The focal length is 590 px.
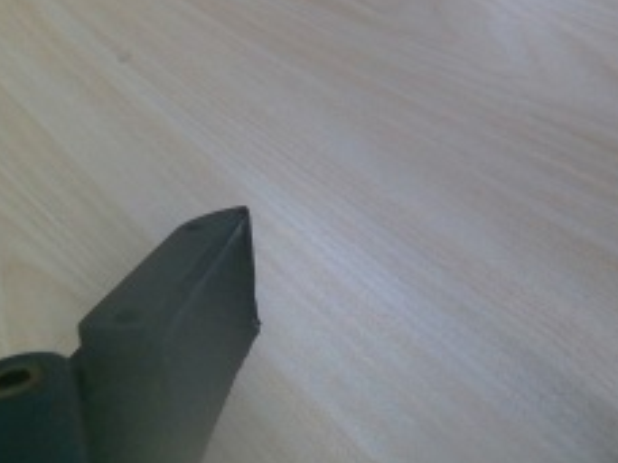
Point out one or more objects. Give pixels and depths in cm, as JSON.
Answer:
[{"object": "pale wooden table", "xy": [486, 55], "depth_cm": 20.3}]

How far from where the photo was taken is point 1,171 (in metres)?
0.235

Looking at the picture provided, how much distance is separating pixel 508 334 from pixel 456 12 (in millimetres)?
135

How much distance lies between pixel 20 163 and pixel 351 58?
12.8cm

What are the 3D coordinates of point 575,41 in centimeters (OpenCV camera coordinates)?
(9.5, -6.8, 19.5)

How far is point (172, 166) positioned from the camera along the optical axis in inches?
8.38

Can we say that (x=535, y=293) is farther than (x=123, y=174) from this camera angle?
No

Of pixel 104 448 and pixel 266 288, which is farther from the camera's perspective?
pixel 266 288

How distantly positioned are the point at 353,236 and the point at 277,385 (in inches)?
1.86

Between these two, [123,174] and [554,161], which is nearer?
[554,161]

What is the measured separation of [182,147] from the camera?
0.217m

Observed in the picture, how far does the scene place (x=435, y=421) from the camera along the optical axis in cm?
13.9

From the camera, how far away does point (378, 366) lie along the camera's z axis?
0.496 feet

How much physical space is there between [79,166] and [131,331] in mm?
171

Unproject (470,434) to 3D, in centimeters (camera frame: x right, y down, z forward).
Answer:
(3.8, 4.8, 13.5)

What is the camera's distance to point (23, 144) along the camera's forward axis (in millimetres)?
241

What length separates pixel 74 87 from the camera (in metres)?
0.255

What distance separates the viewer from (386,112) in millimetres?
200
